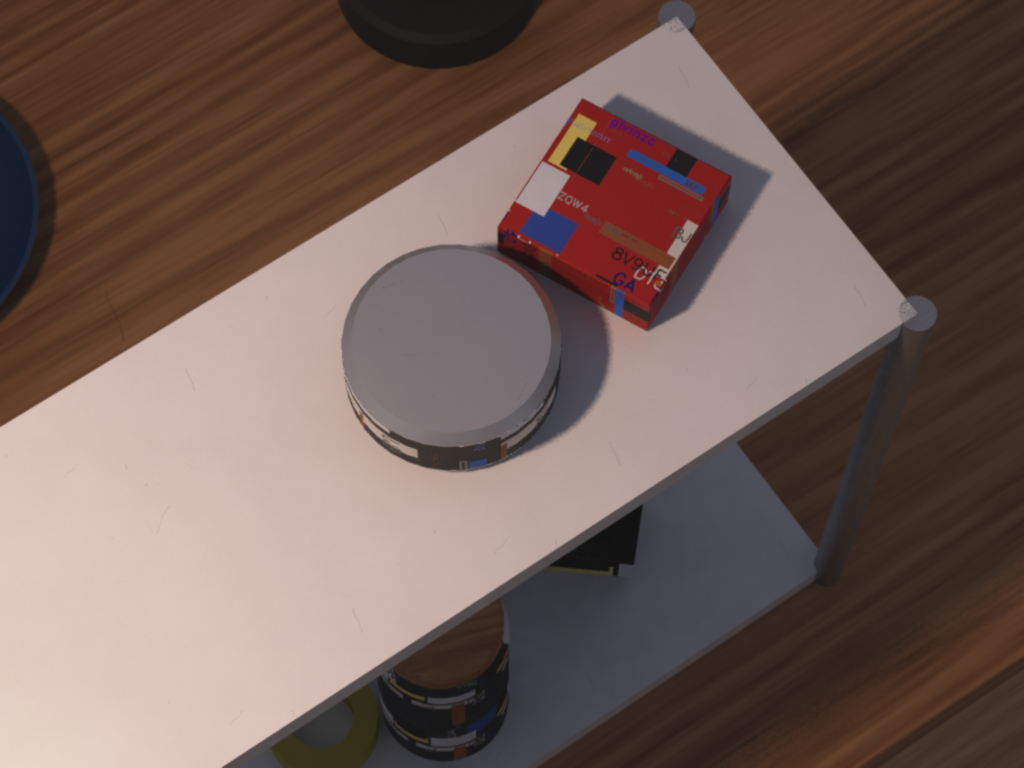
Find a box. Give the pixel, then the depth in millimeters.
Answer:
(613,214), 1088 millimeters

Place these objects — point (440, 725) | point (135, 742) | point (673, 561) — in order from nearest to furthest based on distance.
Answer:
point (135, 742) → point (440, 725) → point (673, 561)

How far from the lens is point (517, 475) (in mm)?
1072

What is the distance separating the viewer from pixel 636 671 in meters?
1.367

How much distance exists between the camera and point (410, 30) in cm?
148.1

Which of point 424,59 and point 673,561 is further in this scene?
point 424,59

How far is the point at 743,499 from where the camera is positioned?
4.599 ft

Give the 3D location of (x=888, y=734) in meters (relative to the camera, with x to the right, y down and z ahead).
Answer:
(0.188, 0.175, 1.370)

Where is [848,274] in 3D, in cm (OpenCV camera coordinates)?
(13.6, -4.4, 110.6)

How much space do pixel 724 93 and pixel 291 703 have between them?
31.3cm

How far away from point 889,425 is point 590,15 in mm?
419

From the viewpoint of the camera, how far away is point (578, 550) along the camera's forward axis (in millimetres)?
1354

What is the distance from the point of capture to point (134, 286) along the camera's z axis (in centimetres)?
146.1

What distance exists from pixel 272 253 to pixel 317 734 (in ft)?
0.889

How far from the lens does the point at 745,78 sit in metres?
1.511

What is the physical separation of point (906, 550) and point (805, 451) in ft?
0.241

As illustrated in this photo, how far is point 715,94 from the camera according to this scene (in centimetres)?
113.7

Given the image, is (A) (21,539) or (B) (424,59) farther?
(B) (424,59)
